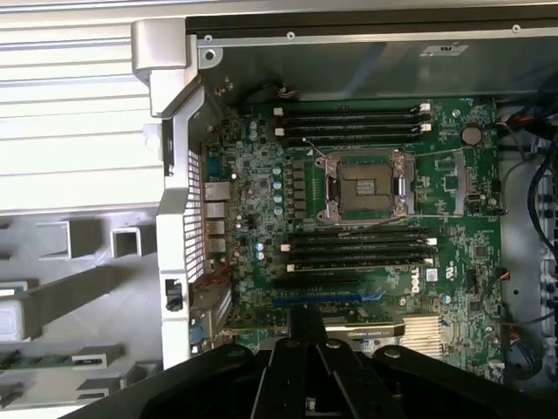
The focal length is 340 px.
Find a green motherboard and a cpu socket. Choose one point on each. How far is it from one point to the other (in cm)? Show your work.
Green motherboard: pixel (386, 240), depth ≈ 35.8 cm
Cpu socket: pixel (369, 191), depth ≈ 35.6 cm
Difference in the image plane ≈ 5.4 cm
Depth difference = 35.8 - 35.6 = 0.2 cm
Total distance = √(difference in the image plane² + depth difference²) = √(5.4² + 0.2²) = 5.4 cm
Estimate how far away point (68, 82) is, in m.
0.373
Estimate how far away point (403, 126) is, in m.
0.358
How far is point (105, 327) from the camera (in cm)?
37.2
